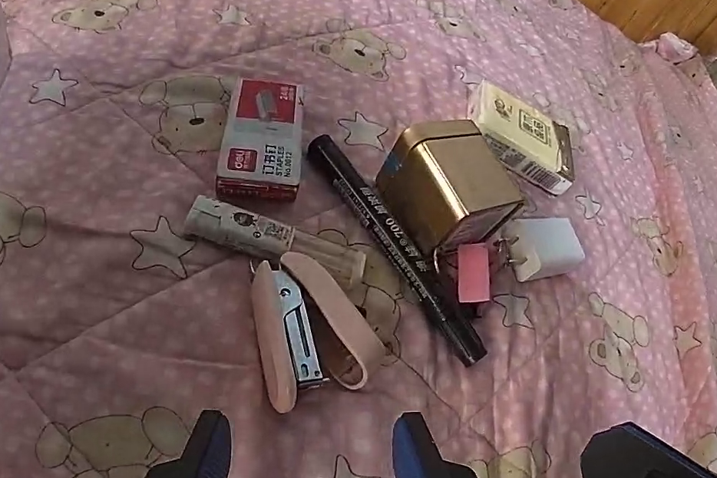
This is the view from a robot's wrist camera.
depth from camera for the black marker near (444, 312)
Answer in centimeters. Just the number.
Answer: 20.7
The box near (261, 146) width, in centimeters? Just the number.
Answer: 3.7
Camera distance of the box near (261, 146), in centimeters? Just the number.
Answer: 21.2
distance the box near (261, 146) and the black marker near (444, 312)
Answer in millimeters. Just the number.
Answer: 114
